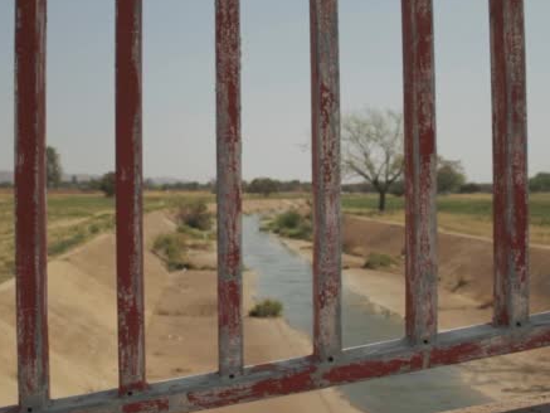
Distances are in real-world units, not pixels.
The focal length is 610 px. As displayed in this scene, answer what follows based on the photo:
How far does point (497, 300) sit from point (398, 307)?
14165 mm

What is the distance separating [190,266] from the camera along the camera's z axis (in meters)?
26.4

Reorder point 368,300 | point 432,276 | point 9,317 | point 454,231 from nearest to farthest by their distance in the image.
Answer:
point 432,276 < point 9,317 < point 368,300 < point 454,231

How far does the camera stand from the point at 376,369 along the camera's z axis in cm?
338

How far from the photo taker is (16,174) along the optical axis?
297 centimetres

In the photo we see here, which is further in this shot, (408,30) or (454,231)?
(454,231)

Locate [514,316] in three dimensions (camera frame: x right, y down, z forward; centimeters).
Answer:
(144, 66, 369)

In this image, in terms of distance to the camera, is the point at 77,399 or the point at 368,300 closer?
the point at 77,399

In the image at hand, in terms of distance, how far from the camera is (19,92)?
2957 millimetres

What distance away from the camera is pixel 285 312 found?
54.8 ft

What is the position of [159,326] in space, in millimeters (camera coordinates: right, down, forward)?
(-2837, 2945, 14992)

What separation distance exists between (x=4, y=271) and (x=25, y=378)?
13272 millimetres

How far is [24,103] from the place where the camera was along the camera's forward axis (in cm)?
296

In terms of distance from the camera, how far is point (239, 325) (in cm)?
321

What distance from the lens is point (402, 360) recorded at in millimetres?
3417

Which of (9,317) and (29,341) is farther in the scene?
(9,317)

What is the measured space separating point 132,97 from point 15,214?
80cm

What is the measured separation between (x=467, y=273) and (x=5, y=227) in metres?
25.6

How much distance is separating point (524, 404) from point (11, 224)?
37376 mm

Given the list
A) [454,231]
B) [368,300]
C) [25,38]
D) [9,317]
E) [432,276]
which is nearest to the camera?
[25,38]

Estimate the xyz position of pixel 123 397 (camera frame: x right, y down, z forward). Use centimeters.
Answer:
(-76, 96, 308)

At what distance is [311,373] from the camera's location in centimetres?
327

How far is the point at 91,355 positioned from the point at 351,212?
147ft
